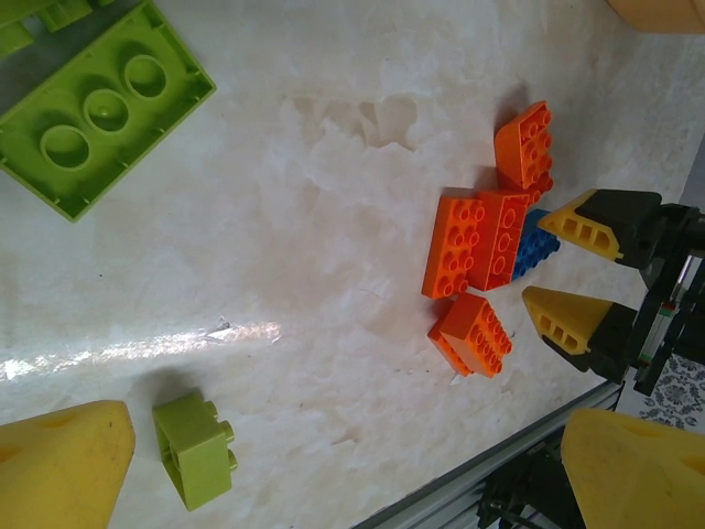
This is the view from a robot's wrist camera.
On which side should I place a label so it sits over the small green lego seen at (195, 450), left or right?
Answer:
left
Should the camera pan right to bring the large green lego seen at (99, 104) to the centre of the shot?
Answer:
no
